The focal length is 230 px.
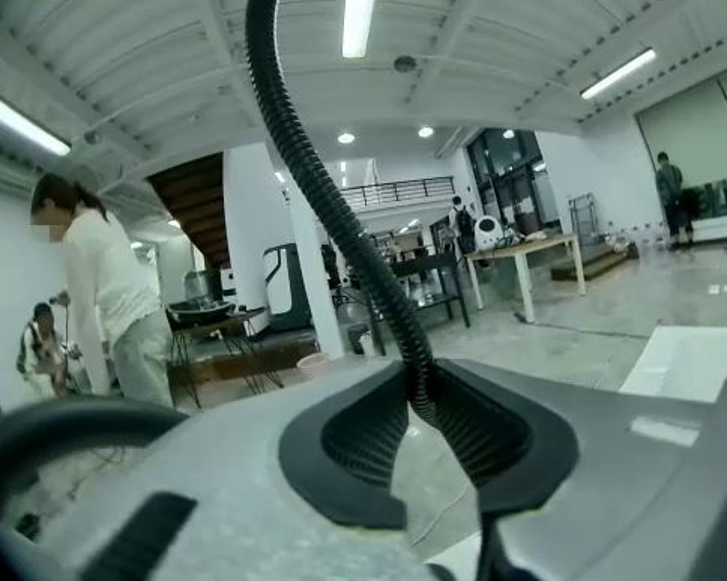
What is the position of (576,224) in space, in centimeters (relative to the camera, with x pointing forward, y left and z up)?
(343.7, -458.9, 131.5)

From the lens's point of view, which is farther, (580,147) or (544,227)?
(544,227)

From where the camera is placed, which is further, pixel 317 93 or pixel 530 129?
pixel 530 129

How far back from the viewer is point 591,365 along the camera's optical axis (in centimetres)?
92.8

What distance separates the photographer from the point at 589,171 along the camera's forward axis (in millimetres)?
2699

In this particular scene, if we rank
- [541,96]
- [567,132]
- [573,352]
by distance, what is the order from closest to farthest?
1. [573,352]
2. [541,96]
3. [567,132]

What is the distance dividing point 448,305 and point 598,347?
1.747 meters

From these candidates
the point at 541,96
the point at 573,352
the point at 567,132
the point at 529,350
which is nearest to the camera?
the point at 573,352

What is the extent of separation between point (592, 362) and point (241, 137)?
3.772m

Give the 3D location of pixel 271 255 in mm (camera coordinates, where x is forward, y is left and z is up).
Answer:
(2725, 1124, 391)

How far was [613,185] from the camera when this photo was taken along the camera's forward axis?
2.307 meters

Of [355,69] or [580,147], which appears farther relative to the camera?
[580,147]

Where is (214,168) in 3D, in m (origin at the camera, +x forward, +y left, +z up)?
(2.722, 2.162, 1.571)

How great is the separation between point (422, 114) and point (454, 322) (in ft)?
8.650

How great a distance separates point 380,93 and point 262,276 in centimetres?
266.1

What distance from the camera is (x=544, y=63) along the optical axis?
127.4 centimetres

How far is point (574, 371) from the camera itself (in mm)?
969

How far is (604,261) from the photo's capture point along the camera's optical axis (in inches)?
87.60

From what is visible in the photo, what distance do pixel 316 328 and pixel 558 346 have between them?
2170 millimetres

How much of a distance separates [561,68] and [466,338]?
3.549m

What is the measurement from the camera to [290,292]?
107.84 inches

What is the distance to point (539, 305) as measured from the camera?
207.5 cm

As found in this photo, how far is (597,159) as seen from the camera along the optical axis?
243.8 cm
